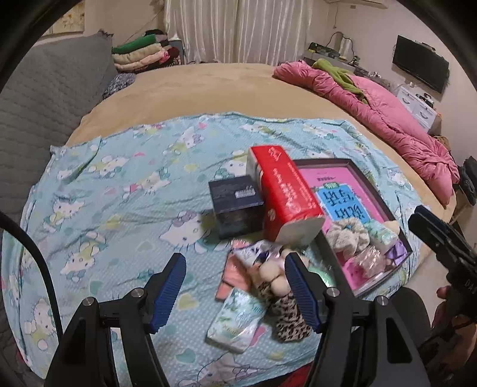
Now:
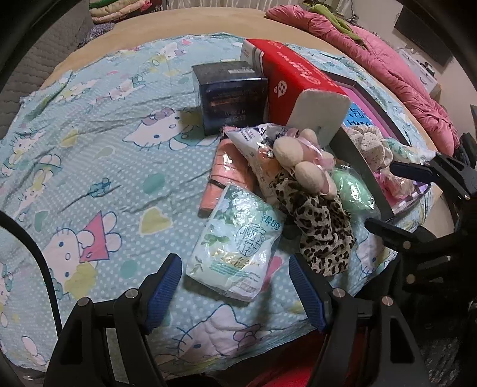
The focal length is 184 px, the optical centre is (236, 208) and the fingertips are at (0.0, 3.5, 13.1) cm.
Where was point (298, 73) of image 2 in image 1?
[285, 202]
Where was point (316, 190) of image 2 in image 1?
[282, 295]
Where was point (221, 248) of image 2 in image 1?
[227, 324]
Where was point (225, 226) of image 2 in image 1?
[230, 312]
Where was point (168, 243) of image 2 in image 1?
[196, 316]
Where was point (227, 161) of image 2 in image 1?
[234, 268]
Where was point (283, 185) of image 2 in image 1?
[265, 290]
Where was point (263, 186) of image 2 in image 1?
[255, 286]
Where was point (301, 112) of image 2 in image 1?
[284, 234]
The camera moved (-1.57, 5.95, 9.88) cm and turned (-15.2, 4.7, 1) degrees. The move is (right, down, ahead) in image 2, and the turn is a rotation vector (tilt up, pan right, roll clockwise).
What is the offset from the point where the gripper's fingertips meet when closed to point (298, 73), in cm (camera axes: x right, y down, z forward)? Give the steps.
In image 1: (285, 202)
Lens distortion: too large to triangulate
Depth by eye ≈ 13.6 cm
Right of the camera ≈ 6.1 cm
Down from the camera ≈ -13.2 cm
Offset = (right, down, depth) - fingertips = (6.1, -13.2, 13.6) - (0.0, 3.5, 13.1) = (6.1, -16.7, 0.5) cm
Between the fingers? no
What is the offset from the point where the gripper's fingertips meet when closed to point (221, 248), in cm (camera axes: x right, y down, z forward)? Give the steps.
In image 1: (227, 324)
Lens distortion: too large to triangulate
Depth by eye ≈ 11.9 cm
Right of the camera = (x - centre x) * depth / focal length = (221 - 236) * 11.9 / 184 = -1.0 cm
Down from the camera = (y - centre y) * depth / focal length = (248 - 208) * 11.9 / 184 = 2.6 cm
Offset = (right, down, depth) - fingertips = (-1.0, 2.6, 11.9) - (0.0, 3.5, 13.1) = (-1.0, -0.9, -1.2) cm
Between the fingers? maybe
